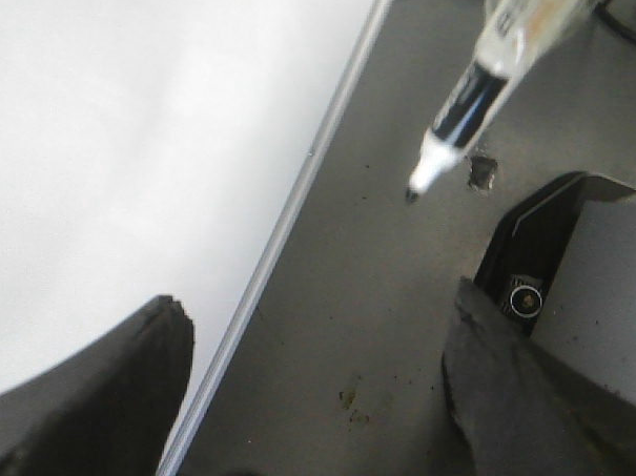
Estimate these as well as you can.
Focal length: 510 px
pixel [593, 301] camera range:
70 cm.
direct distance pixel [593, 301]–pixel [414, 249]:
39 cm.
pixel [414, 249] vs pixel [546, 421] depth delta:
97 cm.
pixel [627, 180] z-depth:
99 cm.
dist pixel [627, 180] to pixel [458, 302]:
105 cm.
